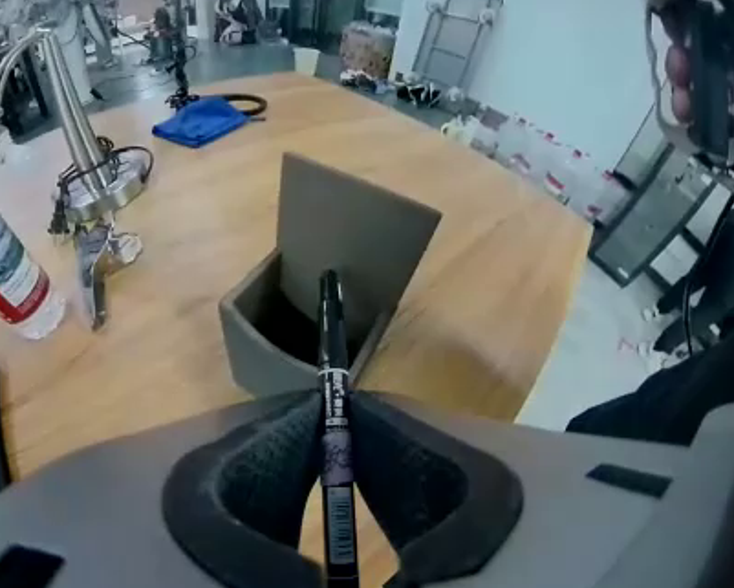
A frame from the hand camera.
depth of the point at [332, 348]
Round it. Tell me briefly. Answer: Somewhere near 12cm.
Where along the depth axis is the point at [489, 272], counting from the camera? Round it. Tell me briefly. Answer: Somewhere near 34cm.
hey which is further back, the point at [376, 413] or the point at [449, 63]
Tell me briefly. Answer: The point at [449, 63] is deeper.
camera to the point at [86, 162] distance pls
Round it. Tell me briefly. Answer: About 23cm.
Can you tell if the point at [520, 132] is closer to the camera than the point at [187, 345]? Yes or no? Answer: no
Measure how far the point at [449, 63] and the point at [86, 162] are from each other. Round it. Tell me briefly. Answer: The distance is about 274cm.
